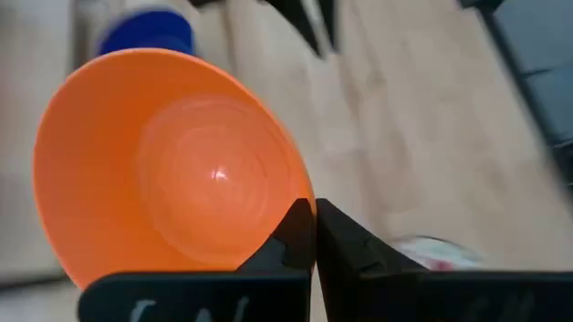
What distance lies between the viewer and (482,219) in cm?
31.1

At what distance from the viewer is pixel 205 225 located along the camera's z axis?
0.137 meters

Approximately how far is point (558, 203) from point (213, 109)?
0.379m

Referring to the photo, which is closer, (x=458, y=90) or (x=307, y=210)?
(x=307, y=210)

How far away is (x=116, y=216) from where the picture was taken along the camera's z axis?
0.437 feet

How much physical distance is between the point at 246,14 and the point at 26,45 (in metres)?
0.270

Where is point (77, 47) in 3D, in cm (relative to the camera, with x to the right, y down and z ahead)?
(-28.8, -15.5, 40.4)

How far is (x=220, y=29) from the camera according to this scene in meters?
0.403

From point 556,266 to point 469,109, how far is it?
0.611 ft

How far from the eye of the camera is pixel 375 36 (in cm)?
38.9

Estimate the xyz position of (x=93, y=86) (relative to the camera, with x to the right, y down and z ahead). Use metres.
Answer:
(-0.072, -0.028, 0.110)

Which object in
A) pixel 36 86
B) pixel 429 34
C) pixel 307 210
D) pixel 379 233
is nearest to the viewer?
pixel 307 210

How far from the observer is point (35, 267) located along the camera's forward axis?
27.2cm

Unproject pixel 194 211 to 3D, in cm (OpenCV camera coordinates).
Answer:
(-4.3, 2.4, 13.8)

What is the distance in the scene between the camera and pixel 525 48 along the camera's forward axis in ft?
1.247

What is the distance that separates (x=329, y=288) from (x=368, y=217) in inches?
9.91

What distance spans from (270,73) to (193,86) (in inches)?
10.72

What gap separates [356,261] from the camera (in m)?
0.062

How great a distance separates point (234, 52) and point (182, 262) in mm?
319

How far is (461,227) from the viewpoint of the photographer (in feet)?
1.016

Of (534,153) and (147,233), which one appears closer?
(147,233)

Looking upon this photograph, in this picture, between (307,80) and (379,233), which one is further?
(307,80)

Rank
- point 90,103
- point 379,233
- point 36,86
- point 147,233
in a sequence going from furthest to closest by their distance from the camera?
point 36,86
point 379,233
point 147,233
point 90,103
